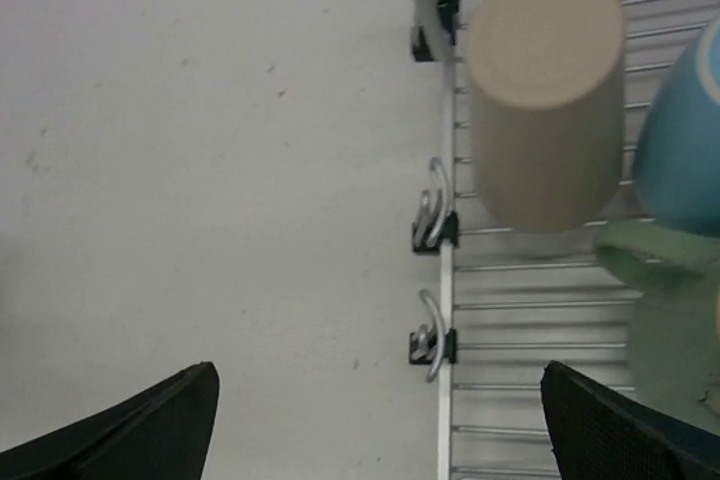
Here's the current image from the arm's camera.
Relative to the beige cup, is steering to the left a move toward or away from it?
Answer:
away from
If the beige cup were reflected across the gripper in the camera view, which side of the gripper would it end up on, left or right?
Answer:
left
